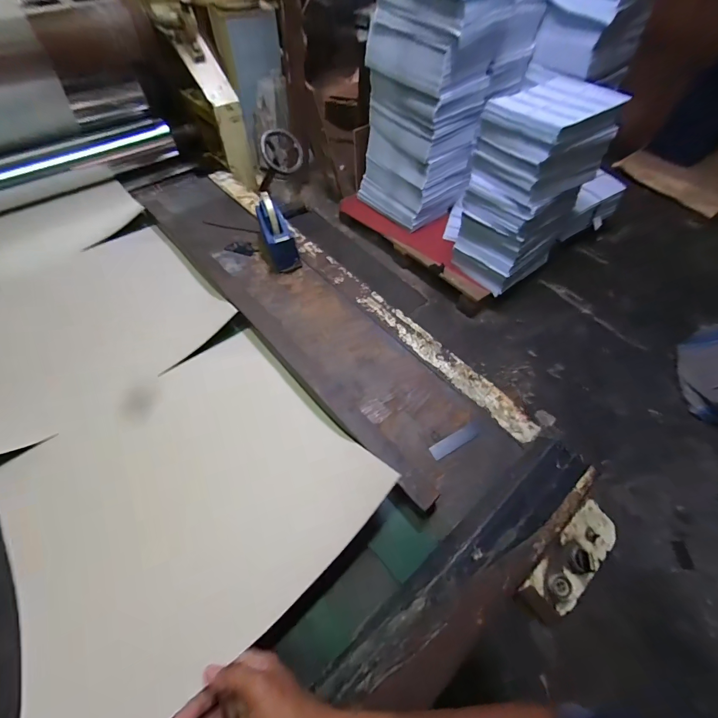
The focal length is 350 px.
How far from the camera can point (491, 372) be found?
1.831 metres

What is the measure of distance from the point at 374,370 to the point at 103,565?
0.537m

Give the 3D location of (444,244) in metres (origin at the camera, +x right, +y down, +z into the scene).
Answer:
(0.484, -0.649, 1.961)

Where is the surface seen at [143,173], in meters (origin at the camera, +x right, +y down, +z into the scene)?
(-0.656, -0.566, 1.054)

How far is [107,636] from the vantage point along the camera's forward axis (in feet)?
1.677

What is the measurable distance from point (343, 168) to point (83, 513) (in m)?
2.626

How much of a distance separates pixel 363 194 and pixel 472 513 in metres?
2.133

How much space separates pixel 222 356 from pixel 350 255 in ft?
5.364

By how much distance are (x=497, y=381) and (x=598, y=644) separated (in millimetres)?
1171

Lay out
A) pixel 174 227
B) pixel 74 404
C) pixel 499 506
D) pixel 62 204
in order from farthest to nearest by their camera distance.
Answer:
pixel 62 204, pixel 174 227, pixel 74 404, pixel 499 506

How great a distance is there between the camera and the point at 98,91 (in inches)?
35.92

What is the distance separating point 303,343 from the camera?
687 mm

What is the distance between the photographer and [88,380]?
0.617 metres

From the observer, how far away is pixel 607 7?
4.698 ft

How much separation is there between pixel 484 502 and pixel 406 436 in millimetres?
150

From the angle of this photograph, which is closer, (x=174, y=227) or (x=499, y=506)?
(x=499, y=506)

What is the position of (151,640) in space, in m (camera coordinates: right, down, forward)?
(-0.323, 0.439, 0.539)

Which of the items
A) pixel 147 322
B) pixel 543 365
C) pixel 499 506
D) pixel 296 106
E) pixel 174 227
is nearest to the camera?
pixel 499 506

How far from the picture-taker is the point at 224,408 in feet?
2.509

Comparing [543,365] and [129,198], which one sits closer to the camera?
[129,198]

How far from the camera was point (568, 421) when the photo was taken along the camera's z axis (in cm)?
151.1

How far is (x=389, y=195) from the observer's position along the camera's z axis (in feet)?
6.781

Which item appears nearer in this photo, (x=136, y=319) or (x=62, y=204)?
(x=136, y=319)
